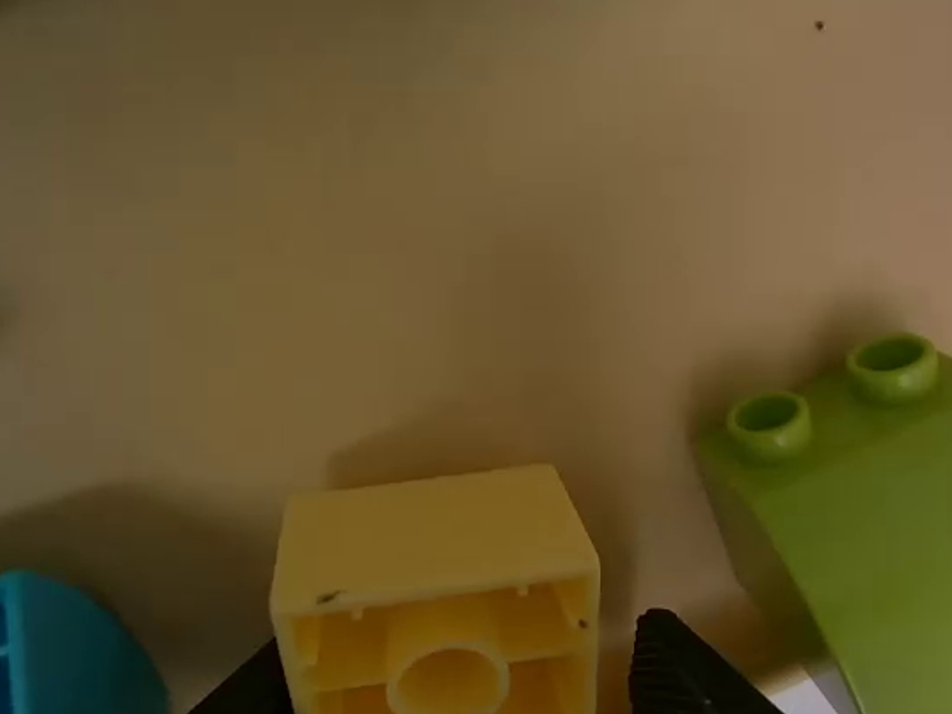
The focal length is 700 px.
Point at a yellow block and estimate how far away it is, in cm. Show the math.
Pixel: (437, 537)
Edges: (279, 643), (597, 643)
Apparent size = 597 - 279 = 318 px
Physical size ~ 3.2 cm
Distance from the camera = focal length * physical size / apparent size = 700 * 3.2 / 318 = 7.0 cm
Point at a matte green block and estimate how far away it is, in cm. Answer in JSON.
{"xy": [942, 537], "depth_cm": 7.1}
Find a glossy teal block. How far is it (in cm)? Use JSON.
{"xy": [93, 697], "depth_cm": 7.3}
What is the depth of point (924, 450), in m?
0.07
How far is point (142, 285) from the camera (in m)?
0.07
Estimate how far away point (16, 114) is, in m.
0.07
